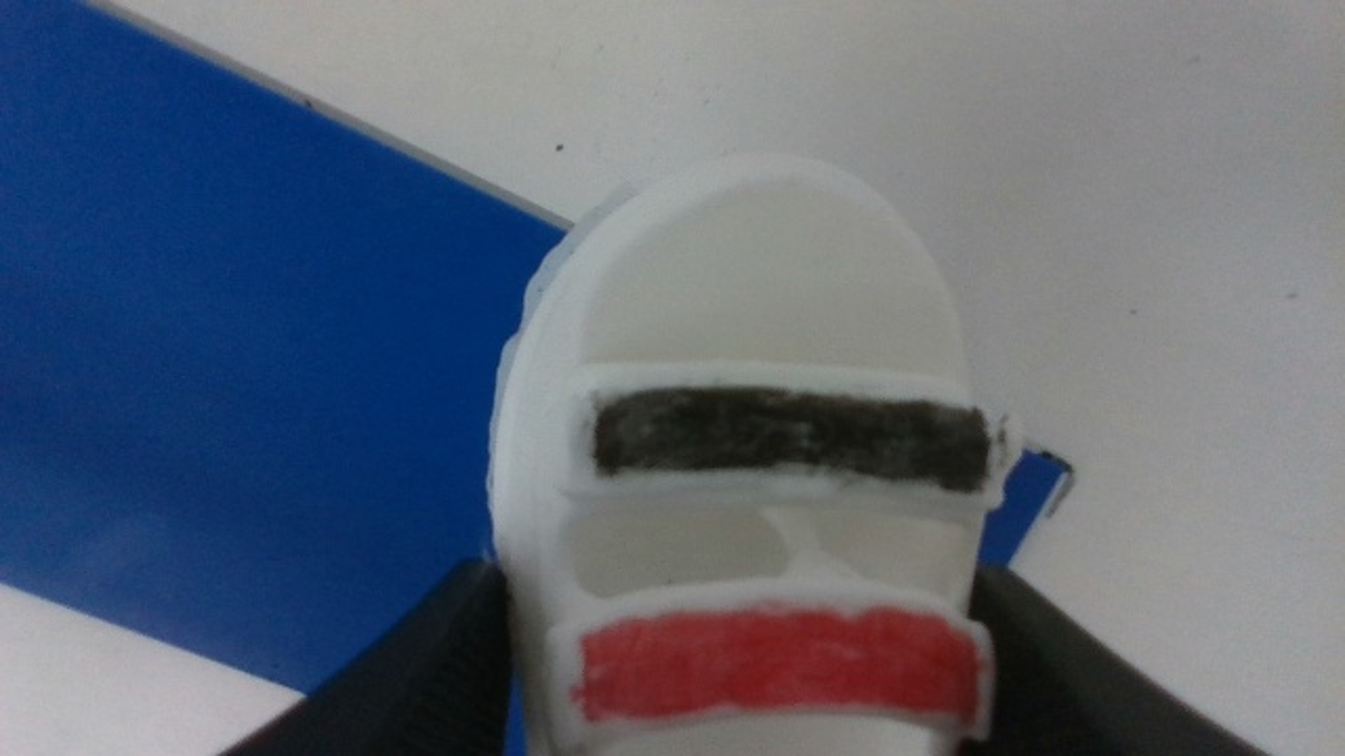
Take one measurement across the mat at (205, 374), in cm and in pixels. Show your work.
Real size ≈ 10.2 cm
Edges: (115, 622), (303, 109)
Apparent size = √((303 - 115)² + (622 - 109)²) = 546 px
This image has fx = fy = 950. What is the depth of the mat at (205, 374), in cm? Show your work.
Distance from the camera = focal length · real size / apparent size = 950 · 10.2 / 546 = 17.7 cm
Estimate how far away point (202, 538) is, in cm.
17.8
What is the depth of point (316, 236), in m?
0.170
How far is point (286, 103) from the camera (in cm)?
16.6
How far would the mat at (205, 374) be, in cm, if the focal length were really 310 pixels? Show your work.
Distance from the camera = focal length · real size / apparent size = 310 · 10.2 / 546 = 5.8 cm
